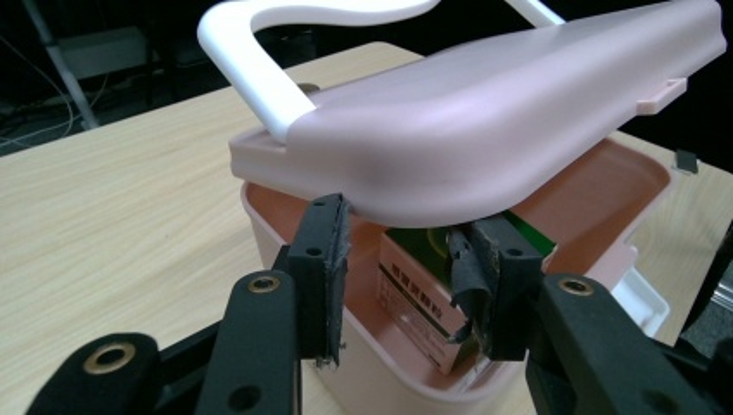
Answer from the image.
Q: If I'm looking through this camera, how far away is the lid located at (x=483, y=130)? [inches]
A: 3.6 in.
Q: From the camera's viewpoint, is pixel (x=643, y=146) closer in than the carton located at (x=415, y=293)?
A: No.
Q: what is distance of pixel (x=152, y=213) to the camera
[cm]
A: 36.5 cm.
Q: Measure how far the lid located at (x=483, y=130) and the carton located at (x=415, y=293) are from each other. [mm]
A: 162 mm.
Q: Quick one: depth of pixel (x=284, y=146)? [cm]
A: 16.2 cm.
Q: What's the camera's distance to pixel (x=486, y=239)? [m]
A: 0.083 m.
